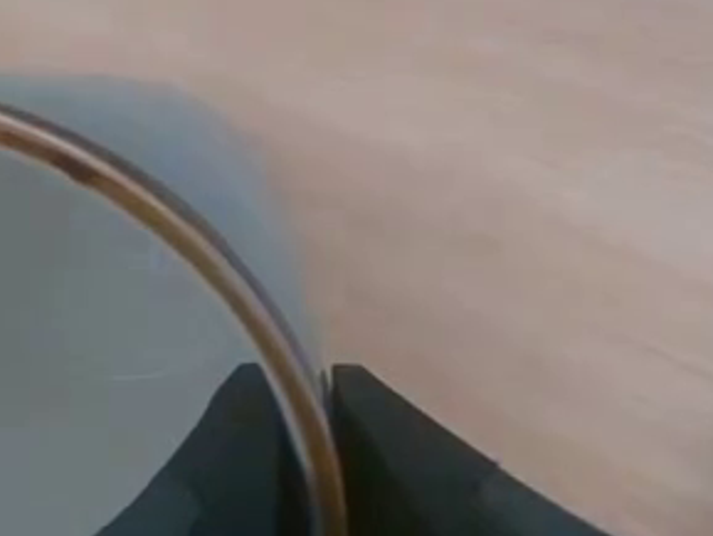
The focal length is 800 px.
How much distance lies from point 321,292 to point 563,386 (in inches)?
2.61

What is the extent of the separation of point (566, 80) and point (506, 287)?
0.179ft

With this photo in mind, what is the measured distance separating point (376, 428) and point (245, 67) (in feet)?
0.487

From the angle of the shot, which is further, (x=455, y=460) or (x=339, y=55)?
(x=339, y=55)

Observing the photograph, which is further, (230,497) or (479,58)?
(479,58)

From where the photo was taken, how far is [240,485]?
7.1 cm

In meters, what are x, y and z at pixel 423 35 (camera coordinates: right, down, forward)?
(0.016, -0.060, 0.214)

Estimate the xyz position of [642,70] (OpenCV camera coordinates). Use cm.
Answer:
(7.0, -4.9, 21.5)

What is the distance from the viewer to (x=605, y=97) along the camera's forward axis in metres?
0.215

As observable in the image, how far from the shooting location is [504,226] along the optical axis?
215 millimetres

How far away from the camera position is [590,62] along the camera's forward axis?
0.215 m

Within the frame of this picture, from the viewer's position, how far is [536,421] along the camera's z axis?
21.7cm

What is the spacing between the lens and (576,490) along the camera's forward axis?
0.714ft

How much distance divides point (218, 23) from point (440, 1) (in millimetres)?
58

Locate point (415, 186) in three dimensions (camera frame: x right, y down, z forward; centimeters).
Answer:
(1.4, -2.1, 21.5)

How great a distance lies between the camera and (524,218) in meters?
0.215

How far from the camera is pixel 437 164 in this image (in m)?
0.215

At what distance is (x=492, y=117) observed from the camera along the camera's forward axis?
215mm

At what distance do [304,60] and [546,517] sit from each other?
6.47 inches

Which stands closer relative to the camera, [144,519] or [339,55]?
[144,519]

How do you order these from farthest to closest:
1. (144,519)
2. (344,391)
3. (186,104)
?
1. (186,104)
2. (344,391)
3. (144,519)

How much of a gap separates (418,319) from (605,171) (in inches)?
2.35

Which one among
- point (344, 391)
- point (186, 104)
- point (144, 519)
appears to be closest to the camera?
point (144, 519)
